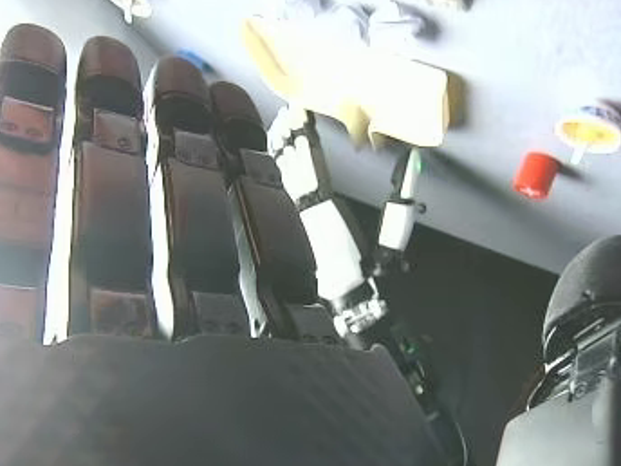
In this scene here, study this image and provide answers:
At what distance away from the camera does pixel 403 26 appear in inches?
15.39

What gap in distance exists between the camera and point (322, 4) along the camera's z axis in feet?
1.40

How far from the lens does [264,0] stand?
0.46 m

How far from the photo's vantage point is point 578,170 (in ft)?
1.62

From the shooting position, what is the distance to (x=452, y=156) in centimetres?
58.2

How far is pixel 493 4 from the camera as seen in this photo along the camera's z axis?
1.131ft

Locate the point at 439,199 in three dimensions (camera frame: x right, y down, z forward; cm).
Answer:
(16.1, -4.0, 73.4)

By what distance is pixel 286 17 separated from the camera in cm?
42.3

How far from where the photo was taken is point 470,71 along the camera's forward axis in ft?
1.39

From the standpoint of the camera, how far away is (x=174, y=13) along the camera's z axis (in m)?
0.55
